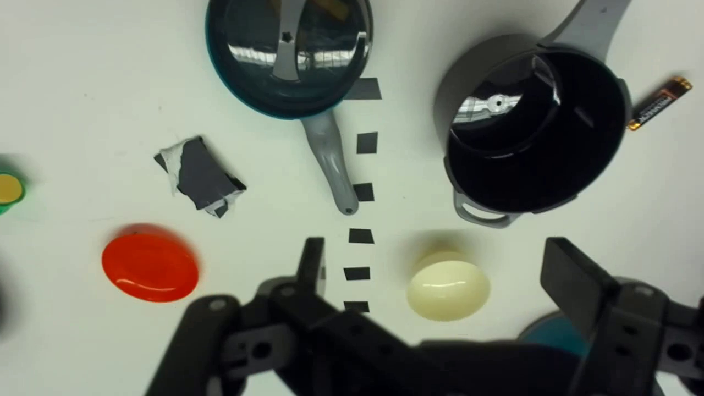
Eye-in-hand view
To grasp the pale yellow bowl, the gripper must open about 76mm.
The estimated width of the red plate is 96mm.
Between the battery and the red plate, the one more in the foreground is the battery.
